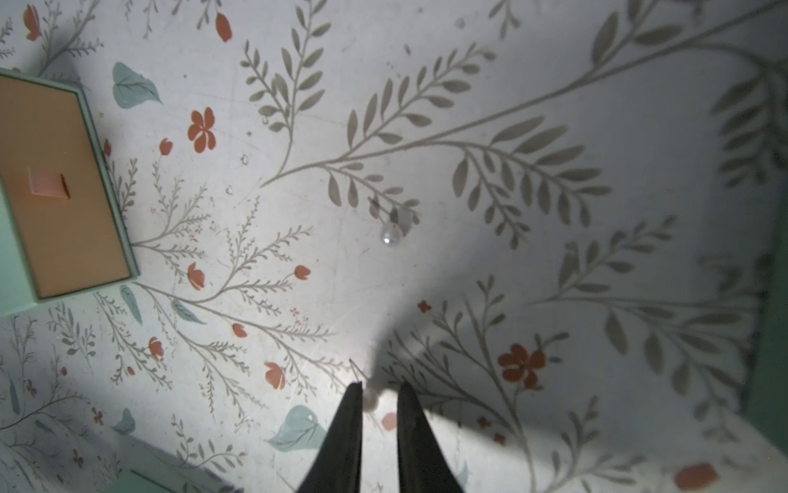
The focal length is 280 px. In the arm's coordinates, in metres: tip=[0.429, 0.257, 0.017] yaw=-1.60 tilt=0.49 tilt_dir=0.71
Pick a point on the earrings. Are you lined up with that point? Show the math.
Earrings: at (370, 399)
Where the gripper would land: (389, 389)
Offset right in the picture: about -0.007 m
Offset up in the picture: about -0.005 m
Picture right, in the arm's axes = (cos(yaw), sin(yaw)) = (cos(-1.60), sin(-1.60)) = (-0.029, -1.000)
Picture up, in the arm's axes = (-sin(yaw), cos(yaw)) = (1.000, -0.029)
Move = offset right * picture right + offset up * picture up = -0.007 * (-0.029, -1.000) + (-0.005) * (1.000, -0.029) = (-0.005, 0.007) m
Target = tip + move = (0.429, 0.257) + (-0.005, 0.007) = (0.424, 0.264) m
Distance to move = sqrt((-0.005)^2 + 0.007^2) = 0.009 m
Lined up (within 0.02 m)? 0.009 < 0.02, so yes
